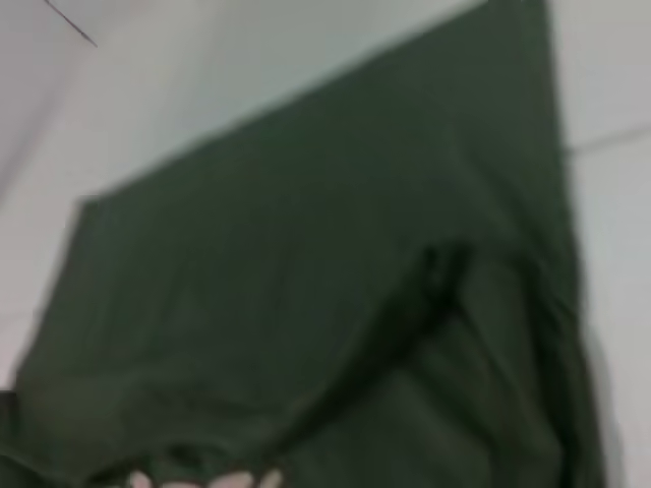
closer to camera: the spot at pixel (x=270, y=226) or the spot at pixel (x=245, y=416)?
The spot at pixel (x=245, y=416)
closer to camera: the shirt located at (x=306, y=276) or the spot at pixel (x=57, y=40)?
The shirt located at (x=306, y=276)
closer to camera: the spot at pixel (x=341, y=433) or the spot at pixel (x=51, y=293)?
The spot at pixel (x=341, y=433)
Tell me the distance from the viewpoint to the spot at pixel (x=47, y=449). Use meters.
0.483 meters
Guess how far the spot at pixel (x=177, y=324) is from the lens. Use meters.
0.475 meters
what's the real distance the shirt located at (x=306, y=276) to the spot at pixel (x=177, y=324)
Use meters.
0.123 meters
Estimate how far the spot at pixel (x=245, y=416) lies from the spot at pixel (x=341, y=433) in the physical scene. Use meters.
0.076 meters
